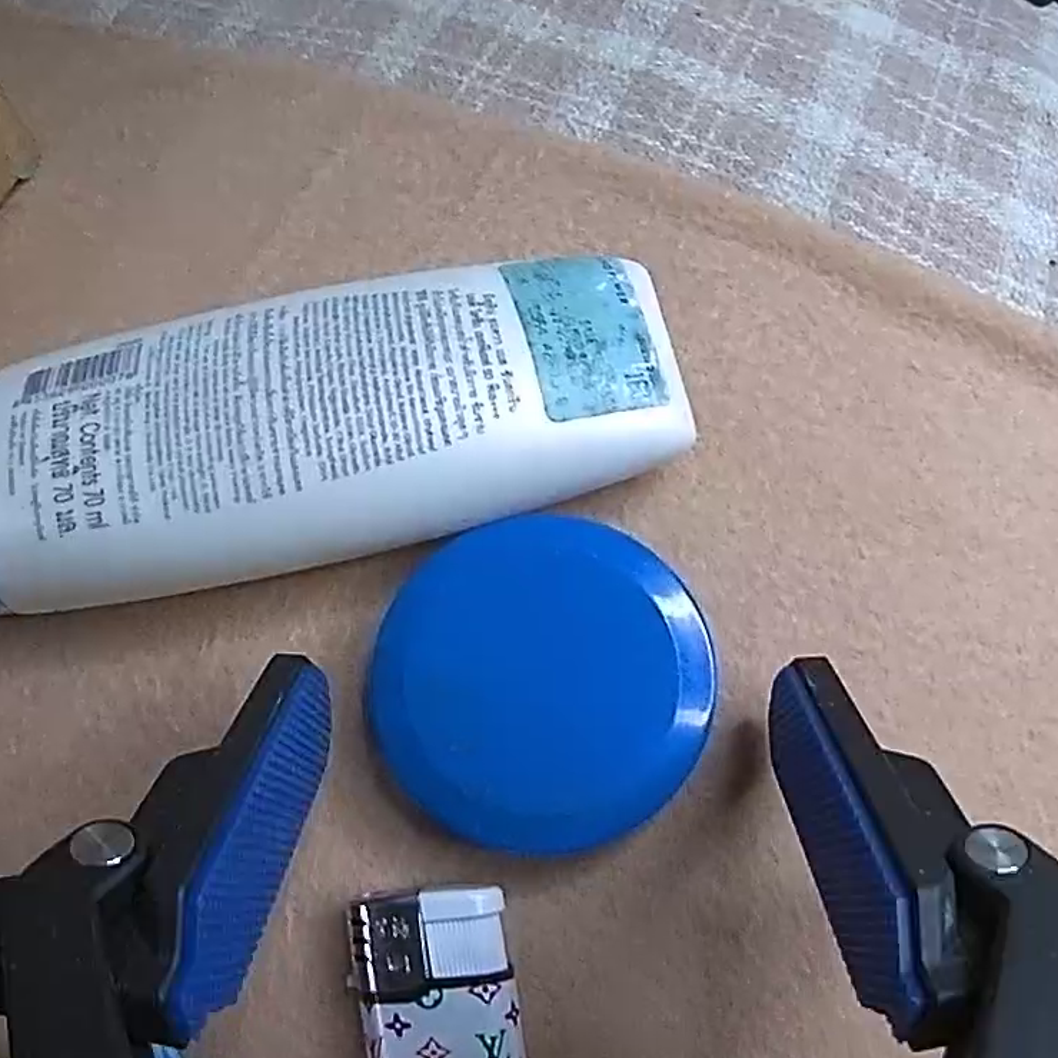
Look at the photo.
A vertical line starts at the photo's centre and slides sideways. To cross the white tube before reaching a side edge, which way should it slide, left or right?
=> left
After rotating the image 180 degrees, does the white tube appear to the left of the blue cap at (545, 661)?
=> no
